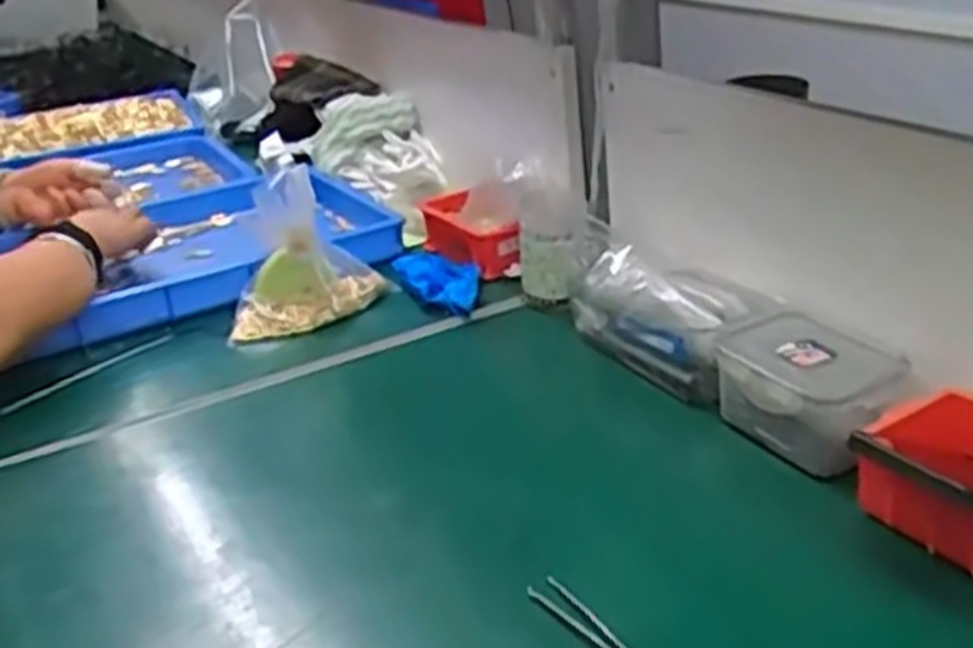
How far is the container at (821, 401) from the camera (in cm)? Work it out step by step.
Edges: (722, 334), (870, 421)
Actual span ≈ 12.1 cm
Apparent span = √((870 - 722)² + (421 - 334)²) = 172 px
Focal length ≈ 1030 px
Distance from the camera = focal length × actual span / apparent span = 1030 × 12.1 / 172 = 72.5 cm
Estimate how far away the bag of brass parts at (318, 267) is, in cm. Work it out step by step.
Edges: (305, 164), (305, 333)
Actual span ≈ 16.1 cm
Apparent span = 333 - 164 = 169 px
Distance from the camera = focal length × actual span / apparent span = 1030 × 16.1 / 169 = 98.1 cm
